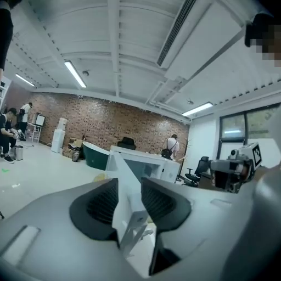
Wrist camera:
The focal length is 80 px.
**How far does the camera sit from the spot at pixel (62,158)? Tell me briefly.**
Approximately 1.99 metres.

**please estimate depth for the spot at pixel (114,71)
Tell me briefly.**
Its depth is about 1.73 metres.

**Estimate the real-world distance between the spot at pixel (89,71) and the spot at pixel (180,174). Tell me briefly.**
It's about 5.29 metres.

